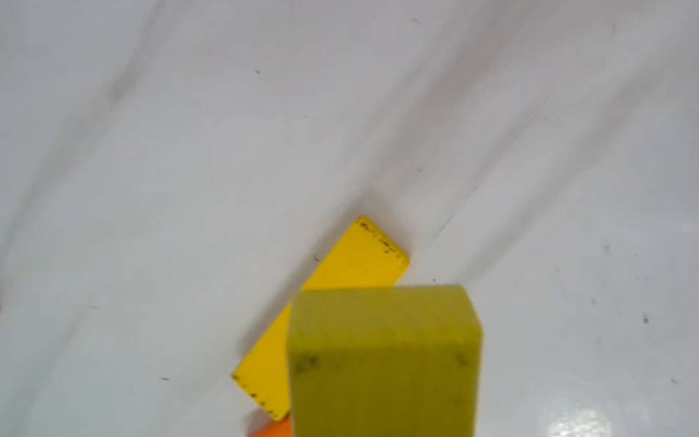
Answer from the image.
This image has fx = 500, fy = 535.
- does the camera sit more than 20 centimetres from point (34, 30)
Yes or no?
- yes
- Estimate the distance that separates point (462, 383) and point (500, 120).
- 16.5 centimetres
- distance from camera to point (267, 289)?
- 23.8 centimetres
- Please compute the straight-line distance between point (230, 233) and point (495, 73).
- 14.1 centimetres
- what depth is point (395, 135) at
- 22.5 centimetres
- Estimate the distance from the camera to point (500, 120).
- 21.8 centimetres
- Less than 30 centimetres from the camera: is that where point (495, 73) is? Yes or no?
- yes
